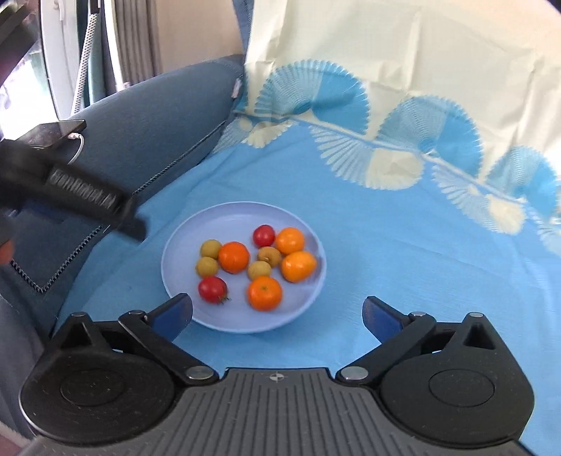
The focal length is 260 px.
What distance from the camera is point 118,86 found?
596 mm

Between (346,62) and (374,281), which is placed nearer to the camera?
(374,281)

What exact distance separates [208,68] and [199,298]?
522 millimetres

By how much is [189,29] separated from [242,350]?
979 millimetres

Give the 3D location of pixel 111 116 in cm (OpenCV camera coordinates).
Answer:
(-25.0, -17.9, 30.7)

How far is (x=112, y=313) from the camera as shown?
0.822ft

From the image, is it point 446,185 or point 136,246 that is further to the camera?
point 446,185

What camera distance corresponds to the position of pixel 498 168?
44.0 centimetres

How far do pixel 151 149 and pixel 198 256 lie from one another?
0.648 ft

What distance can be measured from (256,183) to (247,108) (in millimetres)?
245

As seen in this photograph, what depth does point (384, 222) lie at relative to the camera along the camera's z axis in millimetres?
390

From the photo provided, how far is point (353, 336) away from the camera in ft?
0.861

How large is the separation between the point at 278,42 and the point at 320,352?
23.35 inches

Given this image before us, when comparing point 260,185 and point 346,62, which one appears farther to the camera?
point 346,62

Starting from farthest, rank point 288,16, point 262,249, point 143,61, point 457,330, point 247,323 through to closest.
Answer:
1. point 143,61
2. point 288,16
3. point 262,249
4. point 247,323
5. point 457,330

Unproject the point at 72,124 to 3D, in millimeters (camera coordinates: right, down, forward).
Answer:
(-276, -149, 247)

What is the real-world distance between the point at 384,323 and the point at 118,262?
1.063 ft

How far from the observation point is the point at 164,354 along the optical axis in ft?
0.209

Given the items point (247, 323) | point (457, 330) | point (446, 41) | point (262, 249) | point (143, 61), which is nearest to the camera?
point (457, 330)

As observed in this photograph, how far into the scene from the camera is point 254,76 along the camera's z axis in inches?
20.38

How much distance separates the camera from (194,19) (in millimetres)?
637

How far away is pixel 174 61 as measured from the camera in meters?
0.775

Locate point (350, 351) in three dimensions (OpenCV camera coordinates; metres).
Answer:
(0.075, 0.122, 0.249)
